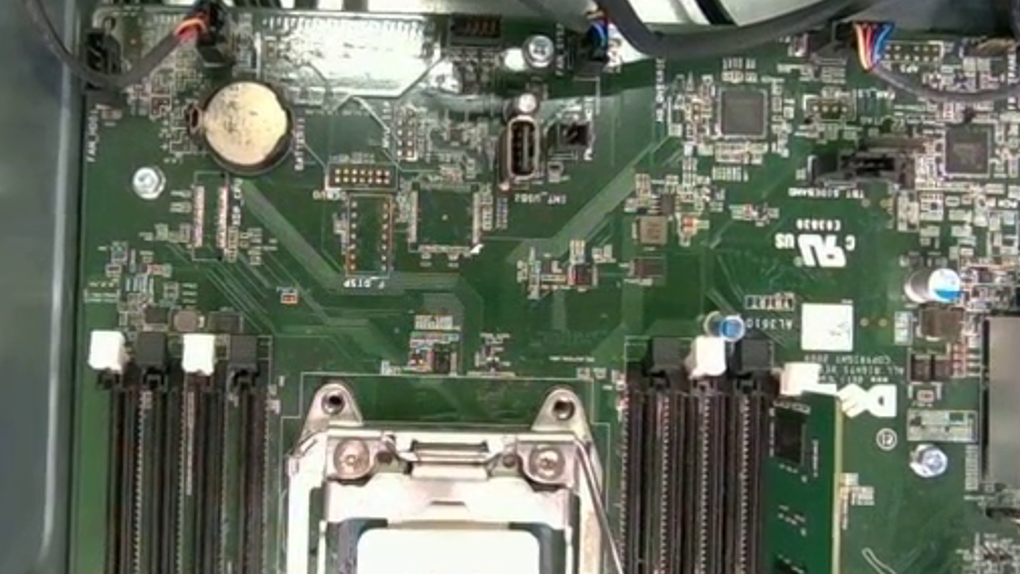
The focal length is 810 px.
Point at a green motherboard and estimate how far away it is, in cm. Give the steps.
Pixel: (453, 219)
Opposite edges: (75, 382), (986, 389)
Apparent size = √((986 − 75)² + (389 − 382)²) = 911 px
Real size ≈ 22.5 cm
Distance from the camera = focal length × real size ÷ apparent size = 810 × 22.5 ÷ 911 = 20.0 cm
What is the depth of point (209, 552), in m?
0.191
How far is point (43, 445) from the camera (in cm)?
18.2
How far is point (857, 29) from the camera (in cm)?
18.2
